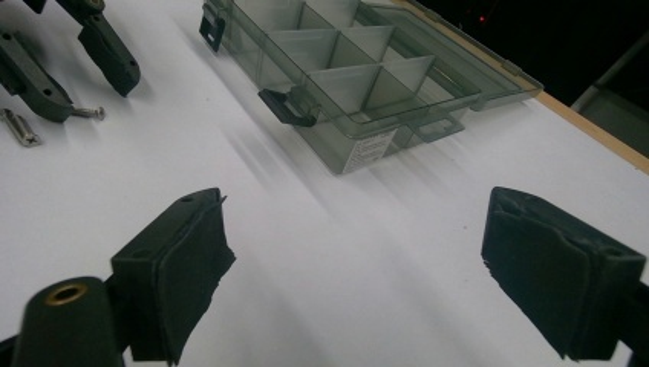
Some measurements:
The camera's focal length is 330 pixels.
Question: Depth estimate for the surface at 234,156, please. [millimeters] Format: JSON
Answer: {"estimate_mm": 192}

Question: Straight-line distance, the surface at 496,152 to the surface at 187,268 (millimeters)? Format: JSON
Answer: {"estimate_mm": 267}

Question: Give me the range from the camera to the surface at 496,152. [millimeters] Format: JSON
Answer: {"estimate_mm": 272}

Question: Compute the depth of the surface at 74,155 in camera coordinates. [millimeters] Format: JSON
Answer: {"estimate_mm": 164}

